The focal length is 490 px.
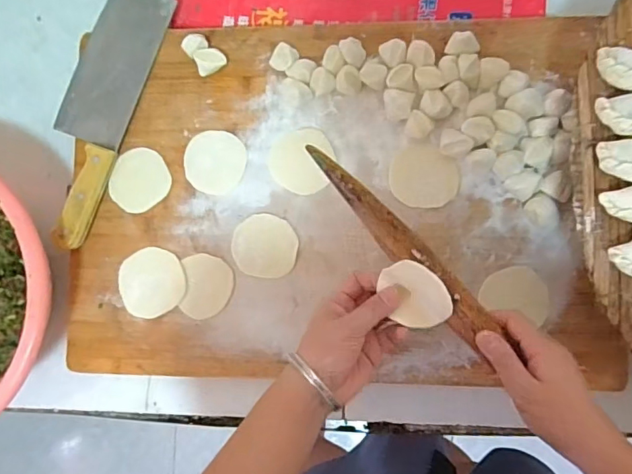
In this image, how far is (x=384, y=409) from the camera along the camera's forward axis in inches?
20.71

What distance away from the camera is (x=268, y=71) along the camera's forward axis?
0.519m

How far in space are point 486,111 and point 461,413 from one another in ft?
1.020

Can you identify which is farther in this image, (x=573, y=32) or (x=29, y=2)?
(x=29, y=2)

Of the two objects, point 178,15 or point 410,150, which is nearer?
point 410,150

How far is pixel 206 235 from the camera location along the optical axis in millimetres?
517

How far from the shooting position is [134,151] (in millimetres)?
523

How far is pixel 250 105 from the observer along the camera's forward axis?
52.0 cm

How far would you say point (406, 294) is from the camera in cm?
40.7

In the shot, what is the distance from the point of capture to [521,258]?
1.574 ft

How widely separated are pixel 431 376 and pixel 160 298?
0.286 m

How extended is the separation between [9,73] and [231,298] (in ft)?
1.215

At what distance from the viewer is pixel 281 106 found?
0.517 metres

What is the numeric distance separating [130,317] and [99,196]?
131 millimetres

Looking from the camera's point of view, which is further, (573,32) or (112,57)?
(112,57)

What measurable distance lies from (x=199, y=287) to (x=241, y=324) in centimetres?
5.8

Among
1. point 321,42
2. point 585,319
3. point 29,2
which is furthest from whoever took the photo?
point 29,2

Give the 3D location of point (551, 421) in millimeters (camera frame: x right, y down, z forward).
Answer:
(173, 136, 355)

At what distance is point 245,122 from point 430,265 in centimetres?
25.4

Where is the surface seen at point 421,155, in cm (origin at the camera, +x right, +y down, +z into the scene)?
(10.7, -8.3, 49.3)

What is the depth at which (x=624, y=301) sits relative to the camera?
37.2 centimetres

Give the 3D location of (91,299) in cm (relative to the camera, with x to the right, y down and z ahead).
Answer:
(-23.7, 6.6, 52.5)

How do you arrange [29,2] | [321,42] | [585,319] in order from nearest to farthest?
[585,319] → [321,42] → [29,2]
